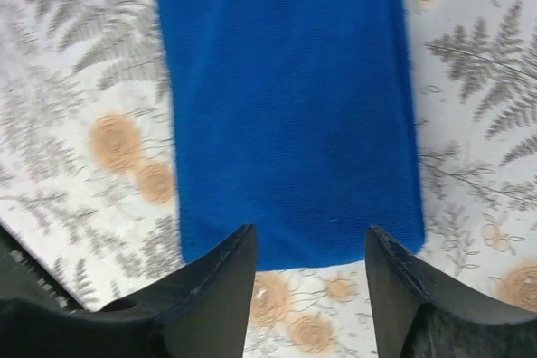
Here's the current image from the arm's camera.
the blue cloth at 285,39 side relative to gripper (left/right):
left
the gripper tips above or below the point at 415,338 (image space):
above
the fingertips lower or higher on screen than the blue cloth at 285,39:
lower
